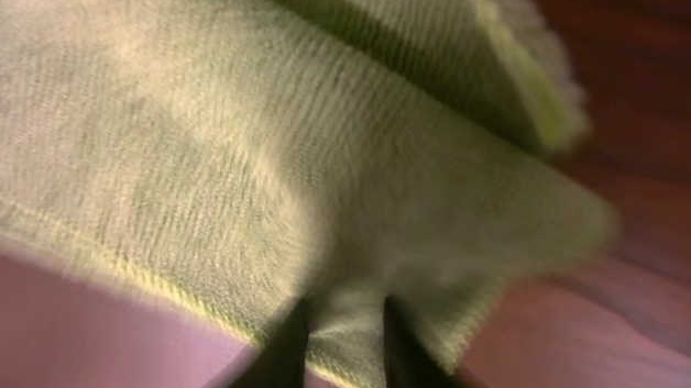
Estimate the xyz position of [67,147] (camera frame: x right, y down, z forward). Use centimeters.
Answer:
(-7.9, -1.3, 10.0)

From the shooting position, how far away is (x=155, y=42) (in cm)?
8.8

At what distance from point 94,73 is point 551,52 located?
11.3 centimetres

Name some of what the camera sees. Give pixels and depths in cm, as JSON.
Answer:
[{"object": "cloth", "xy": [266, 161], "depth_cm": 9.5}]

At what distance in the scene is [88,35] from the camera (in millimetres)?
88

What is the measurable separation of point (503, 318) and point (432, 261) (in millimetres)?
32

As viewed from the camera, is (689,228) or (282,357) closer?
(282,357)

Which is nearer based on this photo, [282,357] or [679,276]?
[282,357]

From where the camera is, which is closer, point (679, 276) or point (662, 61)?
point (662, 61)

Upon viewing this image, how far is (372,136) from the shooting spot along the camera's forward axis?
91 mm

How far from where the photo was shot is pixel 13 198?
10.7cm

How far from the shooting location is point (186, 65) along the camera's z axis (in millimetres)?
89

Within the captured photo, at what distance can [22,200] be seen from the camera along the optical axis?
4.20 inches

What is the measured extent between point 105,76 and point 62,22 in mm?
14

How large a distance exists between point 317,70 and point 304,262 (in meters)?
0.053

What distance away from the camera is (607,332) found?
10.8 cm

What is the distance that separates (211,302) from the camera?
0.381 feet

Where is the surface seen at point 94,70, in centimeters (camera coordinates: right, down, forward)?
(-6.6, -3.3, 9.2)
